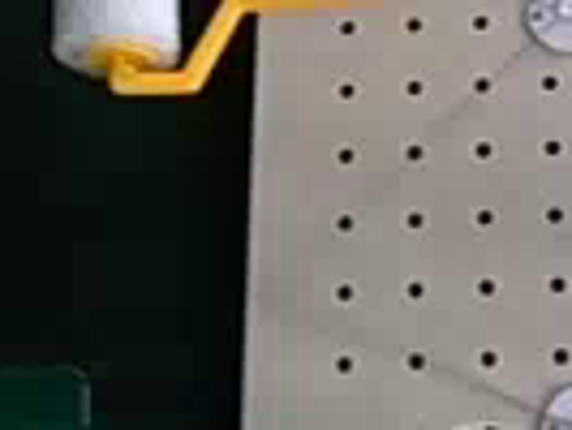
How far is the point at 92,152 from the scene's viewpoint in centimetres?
43.7

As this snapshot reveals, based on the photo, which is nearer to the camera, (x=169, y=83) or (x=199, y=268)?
(x=169, y=83)

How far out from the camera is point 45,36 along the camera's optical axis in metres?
0.456

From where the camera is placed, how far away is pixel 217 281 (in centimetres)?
41.1

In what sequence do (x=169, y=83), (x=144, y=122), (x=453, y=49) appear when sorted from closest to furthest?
(x=169, y=83) < (x=453, y=49) < (x=144, y=122)

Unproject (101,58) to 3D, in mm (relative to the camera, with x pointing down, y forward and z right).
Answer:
(-57, 364, -63)

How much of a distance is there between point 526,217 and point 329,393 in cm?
10.6

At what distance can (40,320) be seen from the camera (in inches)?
16.71

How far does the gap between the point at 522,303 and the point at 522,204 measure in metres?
0.041

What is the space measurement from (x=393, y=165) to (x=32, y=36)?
0.176 m

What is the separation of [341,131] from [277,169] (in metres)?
0.031

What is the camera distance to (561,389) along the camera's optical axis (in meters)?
0.354

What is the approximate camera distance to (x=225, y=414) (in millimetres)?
398

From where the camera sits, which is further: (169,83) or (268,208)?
(268,208)

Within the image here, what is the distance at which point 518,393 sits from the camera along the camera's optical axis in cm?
35.8

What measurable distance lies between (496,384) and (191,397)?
0.411ft

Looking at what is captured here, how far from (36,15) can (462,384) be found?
0.254 m

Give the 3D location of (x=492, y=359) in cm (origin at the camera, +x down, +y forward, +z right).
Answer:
(5.8, 36.7, 8.2)

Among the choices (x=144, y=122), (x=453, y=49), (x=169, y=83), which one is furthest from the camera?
(x=144, y=122)

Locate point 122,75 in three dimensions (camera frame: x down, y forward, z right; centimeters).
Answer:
(-5.1, 36.4, -5.6)

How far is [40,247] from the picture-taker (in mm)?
432

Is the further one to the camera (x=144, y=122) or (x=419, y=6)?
(x=144, y=122)

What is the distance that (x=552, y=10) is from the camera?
0.380 metres
